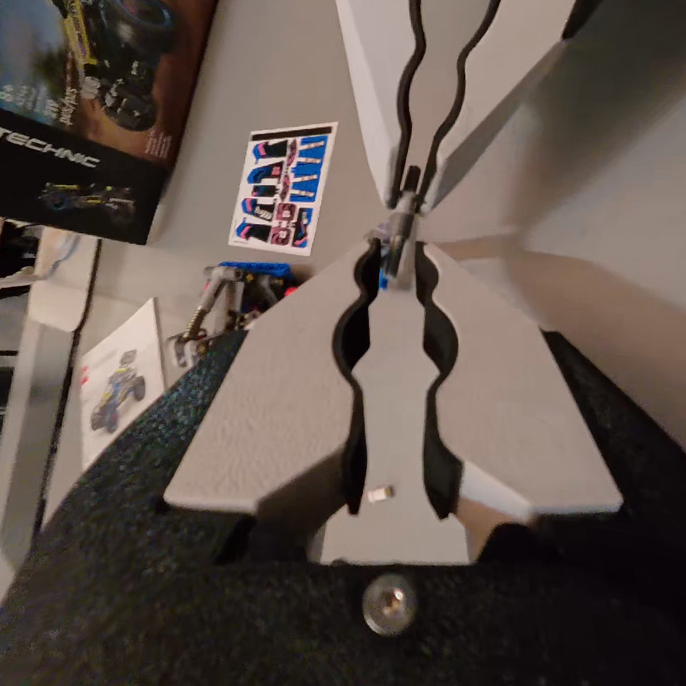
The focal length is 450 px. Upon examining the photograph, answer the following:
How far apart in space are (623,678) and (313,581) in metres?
0.03

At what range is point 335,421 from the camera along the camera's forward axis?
0.259 feet

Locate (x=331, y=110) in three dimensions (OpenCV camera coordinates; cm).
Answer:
(-0.5, -13.9, 25.5)

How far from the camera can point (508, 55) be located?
4.26 inches

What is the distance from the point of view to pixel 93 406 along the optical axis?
0.43 meters

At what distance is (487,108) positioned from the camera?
0.12m

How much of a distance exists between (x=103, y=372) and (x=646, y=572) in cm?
43.9

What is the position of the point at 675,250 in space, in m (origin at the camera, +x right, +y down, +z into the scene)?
(0.112, -0.032, 0.136)

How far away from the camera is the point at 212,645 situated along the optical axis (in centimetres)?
5.3

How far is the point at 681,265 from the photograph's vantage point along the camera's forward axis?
13.5cm

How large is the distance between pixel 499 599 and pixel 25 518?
0.60 m

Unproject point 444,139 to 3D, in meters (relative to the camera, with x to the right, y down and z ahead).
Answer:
(0.030, -0.060, 0.123)

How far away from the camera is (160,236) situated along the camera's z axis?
1.259 feet

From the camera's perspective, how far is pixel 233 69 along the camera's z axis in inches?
12.91

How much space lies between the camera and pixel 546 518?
0.207 ft
